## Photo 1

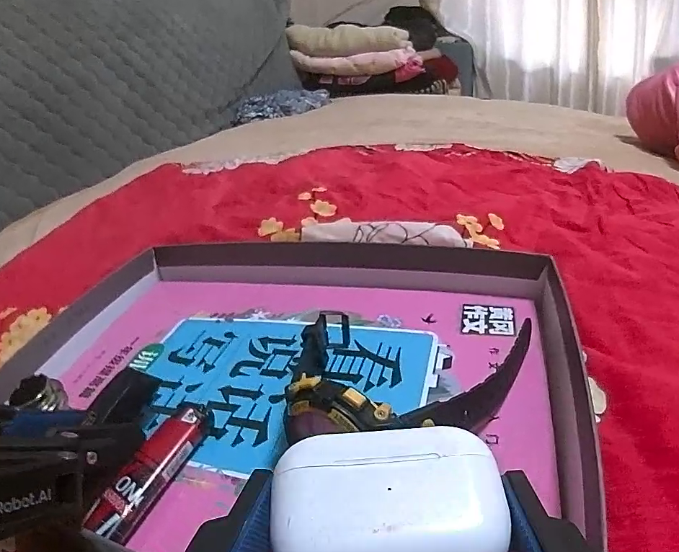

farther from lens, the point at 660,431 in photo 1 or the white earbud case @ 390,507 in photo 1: The point at 660,431 in photo 1
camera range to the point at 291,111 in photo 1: 1393 millimeters
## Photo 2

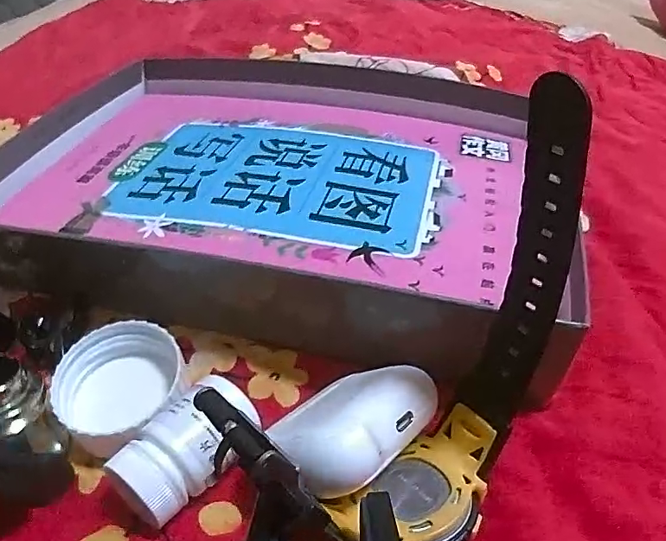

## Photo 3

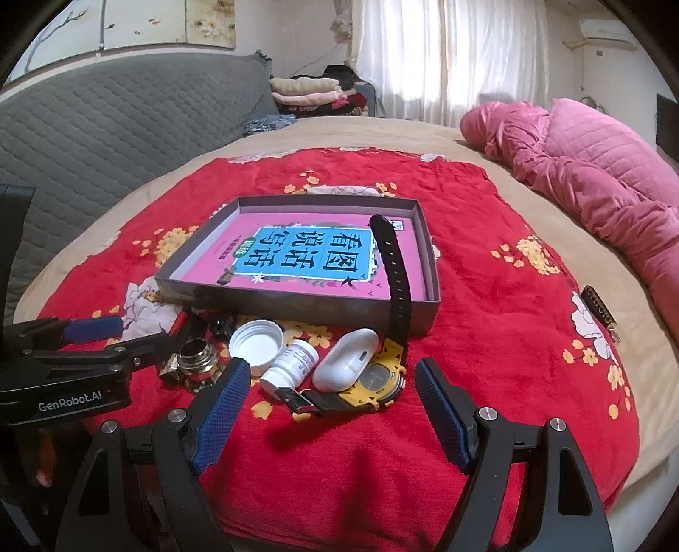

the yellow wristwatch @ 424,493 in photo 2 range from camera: 138 millimeters
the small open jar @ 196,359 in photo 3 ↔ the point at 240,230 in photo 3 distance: 249 millimeters
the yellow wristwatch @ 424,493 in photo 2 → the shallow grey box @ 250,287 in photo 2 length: 88 millimeters
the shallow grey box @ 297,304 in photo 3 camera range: 226 millimeters
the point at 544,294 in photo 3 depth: 248 millimeters
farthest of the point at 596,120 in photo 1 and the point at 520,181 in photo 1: The point at 596,120 in photo 1
